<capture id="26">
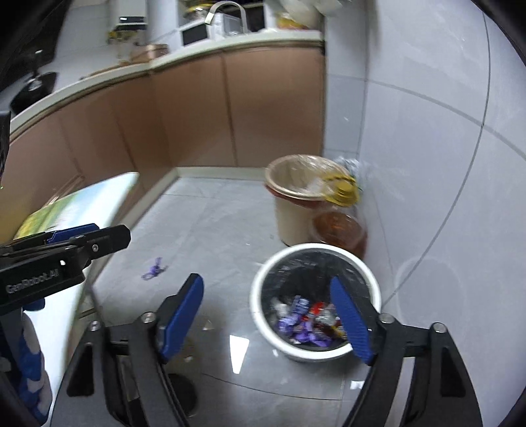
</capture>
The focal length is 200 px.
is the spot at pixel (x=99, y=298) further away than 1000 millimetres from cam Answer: no
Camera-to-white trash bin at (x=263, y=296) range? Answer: 375 millimetres
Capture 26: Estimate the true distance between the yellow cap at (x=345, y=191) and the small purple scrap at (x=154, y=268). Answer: 735 millimetres
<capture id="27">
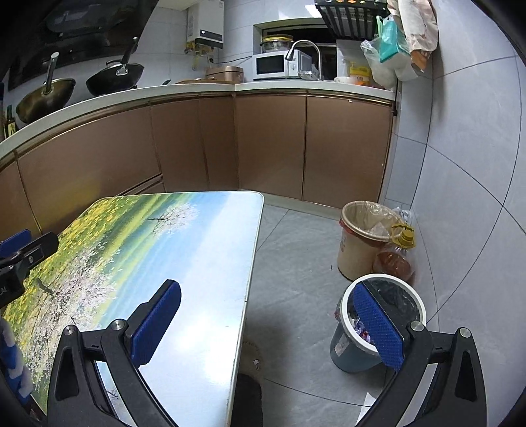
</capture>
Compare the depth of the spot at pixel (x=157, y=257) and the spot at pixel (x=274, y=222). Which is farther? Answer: the spot at pixel (x=274, y=222)
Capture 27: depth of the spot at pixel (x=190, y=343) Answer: 188 millimetres
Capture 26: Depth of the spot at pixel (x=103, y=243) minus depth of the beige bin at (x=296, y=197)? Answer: -453 millimetres
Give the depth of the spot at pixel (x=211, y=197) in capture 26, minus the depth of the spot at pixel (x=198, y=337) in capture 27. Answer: 853 millimetres
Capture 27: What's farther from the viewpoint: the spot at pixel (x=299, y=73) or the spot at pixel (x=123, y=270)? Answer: the spot at pixel (x=299, y=73)
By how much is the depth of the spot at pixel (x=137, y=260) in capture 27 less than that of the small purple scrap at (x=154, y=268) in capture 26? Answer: 418 millimetres
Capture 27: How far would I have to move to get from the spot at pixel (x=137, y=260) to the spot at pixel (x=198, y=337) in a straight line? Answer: 189 millimetres
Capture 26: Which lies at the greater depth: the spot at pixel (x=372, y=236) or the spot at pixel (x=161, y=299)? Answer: the spot at pixel (x=161, y=299)
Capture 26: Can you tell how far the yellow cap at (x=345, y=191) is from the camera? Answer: 444 millimetres
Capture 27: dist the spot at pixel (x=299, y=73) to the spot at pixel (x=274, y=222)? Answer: 1138 millimetres
